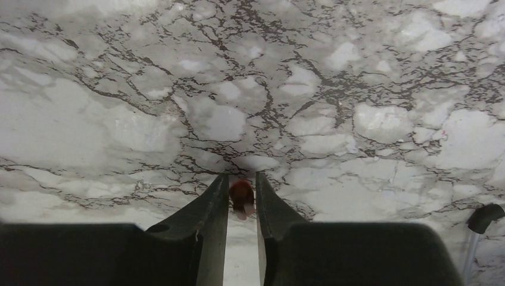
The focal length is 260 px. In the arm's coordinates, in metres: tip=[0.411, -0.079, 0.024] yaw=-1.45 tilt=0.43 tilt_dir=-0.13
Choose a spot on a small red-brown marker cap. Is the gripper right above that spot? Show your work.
Small red-brown marker cap: at (242, 196)
Where the gripper would land: (241, 173)
Error right in the image ≈ 0.000 m
Error up in the image ≈ -0.009 m
Image right, in the arm's axes = (cos(yaw), sin(yaw)) = (cos(-1.45), sin(-1.45)) = (0.121, -0.993)
Image up, in the arm's axes = (-sin(yaw), cos(yaw)) = (0.993, 0.121)
Move = error right × image right + error up × image up = 0.000 × (0.121, -0.993) + (-0.009) × (0.993, 0.121) = (-0.009, -0.001) m
Goal = tip + move = (0.411, -0.079) + (-0.009, -0.001) = (0.402, -0.080) m
Distance to move = √((-0.009)² + (-0.001)²) = 0.009 m
Lined up (within 0.02 m)? 0.009 < 0.02, so yes
